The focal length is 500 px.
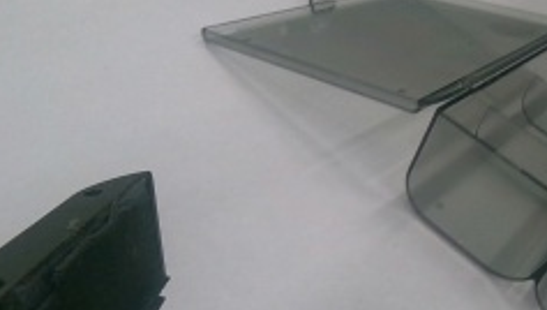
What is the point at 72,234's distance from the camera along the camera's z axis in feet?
0.23

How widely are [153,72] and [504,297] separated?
172 mm

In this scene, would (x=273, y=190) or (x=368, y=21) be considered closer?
(x=273, y=190)

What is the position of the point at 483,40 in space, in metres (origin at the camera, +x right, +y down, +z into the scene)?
(0.146, -0.080, 0.335)

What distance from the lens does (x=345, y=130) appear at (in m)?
0.23

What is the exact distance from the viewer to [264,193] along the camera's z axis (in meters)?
0.19

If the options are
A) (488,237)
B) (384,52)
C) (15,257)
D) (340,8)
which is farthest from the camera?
(340,8)

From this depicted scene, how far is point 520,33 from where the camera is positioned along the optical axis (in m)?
0.36

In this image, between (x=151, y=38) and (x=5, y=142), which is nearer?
(x=5, y=142)

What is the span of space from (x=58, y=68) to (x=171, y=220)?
0.09 m

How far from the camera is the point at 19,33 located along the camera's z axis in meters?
0.23

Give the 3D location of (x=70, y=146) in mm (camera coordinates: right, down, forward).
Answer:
(-70, -2, 189)

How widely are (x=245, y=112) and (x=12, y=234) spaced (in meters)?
0.10

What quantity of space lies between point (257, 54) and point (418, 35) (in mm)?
128

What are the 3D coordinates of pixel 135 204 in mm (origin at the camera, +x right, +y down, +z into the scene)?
(-21, 8, 83)

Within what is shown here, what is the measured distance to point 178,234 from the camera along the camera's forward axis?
0.17 meters

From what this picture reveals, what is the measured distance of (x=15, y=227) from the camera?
16.0 centimetres

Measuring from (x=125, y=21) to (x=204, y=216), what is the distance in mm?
128

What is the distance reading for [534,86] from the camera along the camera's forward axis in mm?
293

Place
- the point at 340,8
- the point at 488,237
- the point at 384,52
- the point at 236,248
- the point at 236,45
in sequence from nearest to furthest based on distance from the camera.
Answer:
the point at 236,248, the point at 488,237, the point at 236,45, the point at 384,52, the point at 340,8

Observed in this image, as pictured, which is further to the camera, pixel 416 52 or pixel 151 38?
pixel 416 52

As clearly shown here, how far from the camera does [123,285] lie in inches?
3.13

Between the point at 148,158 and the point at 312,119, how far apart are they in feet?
0.24
